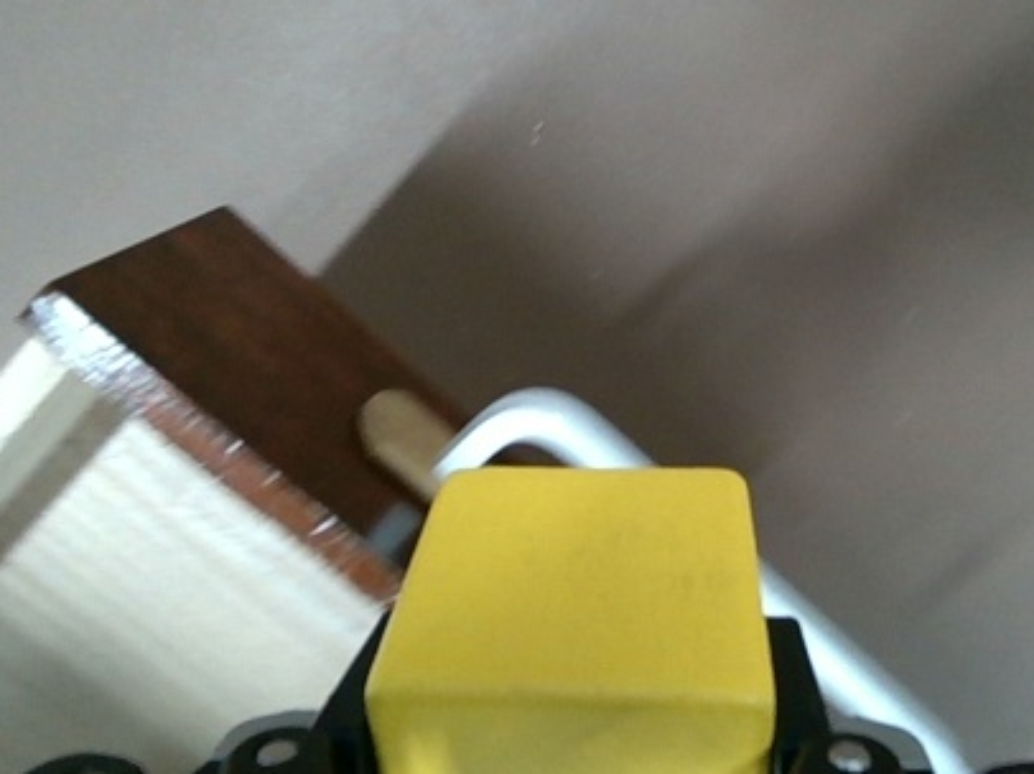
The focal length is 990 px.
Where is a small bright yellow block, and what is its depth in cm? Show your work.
Position in the image: (571, 683)
Edge pixels: (368, 693), (772, 693)
Apparent span = 772 - 368 = 404 px
Actual span: about 4.7 cm
Depth = focal length * actual span / apparent span = 990 * 4.7 / 404 = 11.5 cm
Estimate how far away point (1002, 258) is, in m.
0.355
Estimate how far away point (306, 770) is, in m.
0.112
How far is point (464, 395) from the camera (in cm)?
38.3
